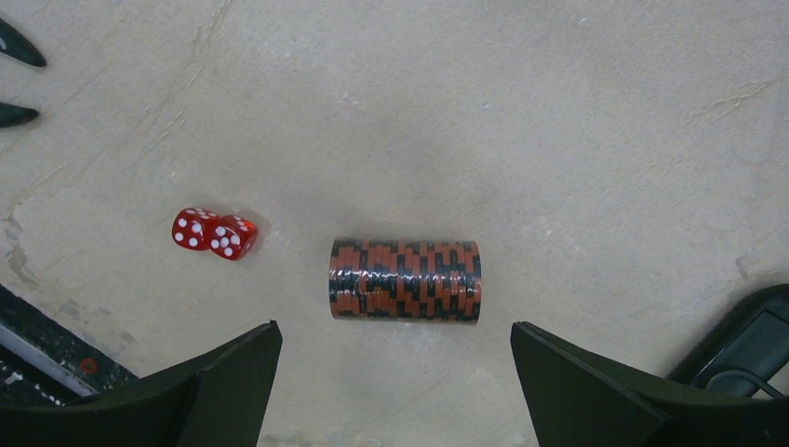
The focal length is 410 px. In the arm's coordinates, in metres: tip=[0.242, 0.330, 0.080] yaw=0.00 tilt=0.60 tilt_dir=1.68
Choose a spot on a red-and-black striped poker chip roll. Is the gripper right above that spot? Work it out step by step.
Red-and-black striped poker chip roll: at (412, 279)
Going straight down, the gripper lands at: (400, 301)
Gap right in the image ≈ 0.005 m
Gap up in the image ≈ 0.009 m
Image right, in the arm's axes = (cos(yaw), sin(yaw)) = (cos(0.00), sin(0.00)) = (1.000, 0.000)
Image up, in the arm's axes = (-sin(yaw), cos(yaw)) = (0.000, 1.000)
Move = gap right · image right + gap up · image up = 0.005 · (1.000, 0.000) + 0.009 · (0.000, 1.000) = (0.005, 0.009) m
Target = tip + move = (0.242, 0.330) + (0.005, 0.009) = (0.247, 0.339) m
Distance to move = √(0.005² + 0.009²) = 0.010 m
Lined up (within 0.02 m)? 0.010 < 0.02, so yes
